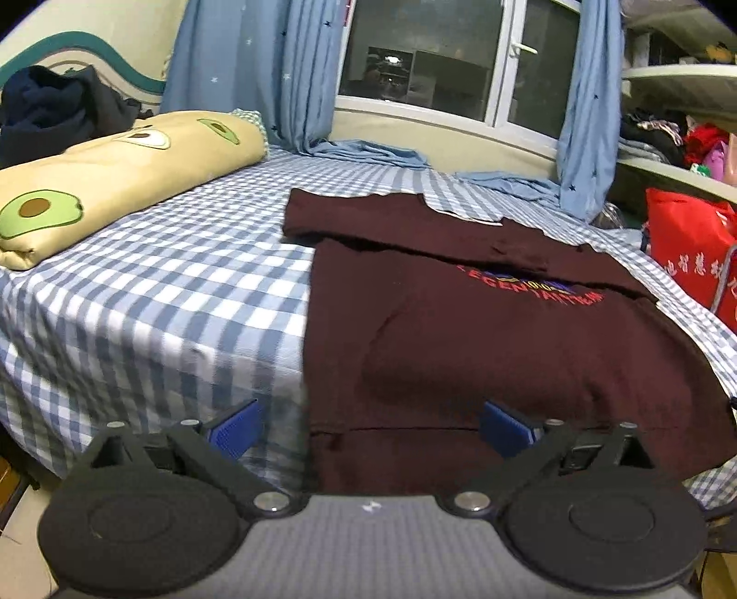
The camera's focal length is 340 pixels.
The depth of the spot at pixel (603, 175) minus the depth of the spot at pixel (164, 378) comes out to 93.1 cm.
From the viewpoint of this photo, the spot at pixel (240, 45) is 112.8 cm away.
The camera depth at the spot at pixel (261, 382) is 21.0 cm.
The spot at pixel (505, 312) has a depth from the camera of 26.9 cm.
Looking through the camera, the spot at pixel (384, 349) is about 21.8 cm away.
